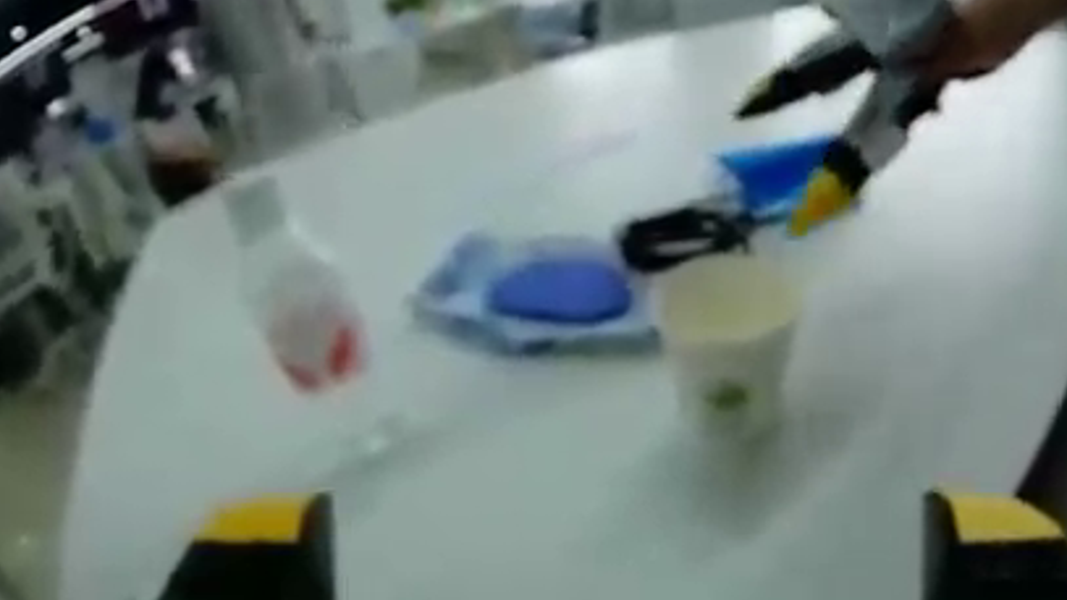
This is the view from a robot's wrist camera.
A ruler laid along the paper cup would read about 9 cm.
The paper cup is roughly 6 cm across.
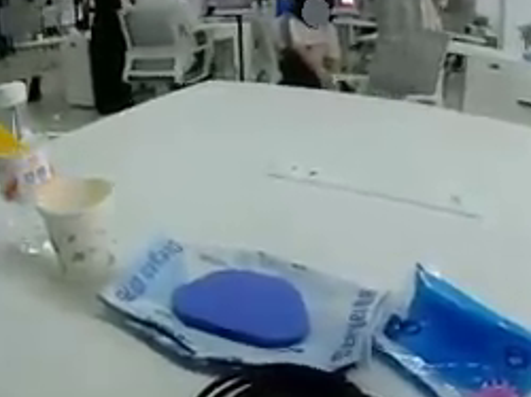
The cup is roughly 5 cm across.
